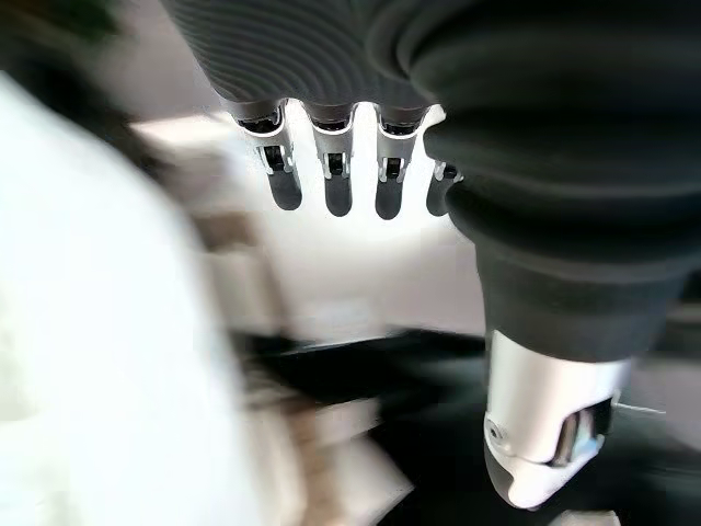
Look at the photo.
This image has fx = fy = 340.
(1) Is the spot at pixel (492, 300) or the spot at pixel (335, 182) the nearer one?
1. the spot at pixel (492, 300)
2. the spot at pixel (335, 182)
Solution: 1
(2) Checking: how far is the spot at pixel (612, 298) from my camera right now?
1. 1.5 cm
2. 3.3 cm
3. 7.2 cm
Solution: 3
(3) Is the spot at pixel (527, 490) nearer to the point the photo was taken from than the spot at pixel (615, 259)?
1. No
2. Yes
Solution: 1
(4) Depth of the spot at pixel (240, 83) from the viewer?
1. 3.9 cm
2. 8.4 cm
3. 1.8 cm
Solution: 2
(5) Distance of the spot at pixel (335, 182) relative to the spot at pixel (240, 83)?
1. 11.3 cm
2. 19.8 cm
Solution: 1
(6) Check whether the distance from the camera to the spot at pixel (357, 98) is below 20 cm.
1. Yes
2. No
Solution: 1
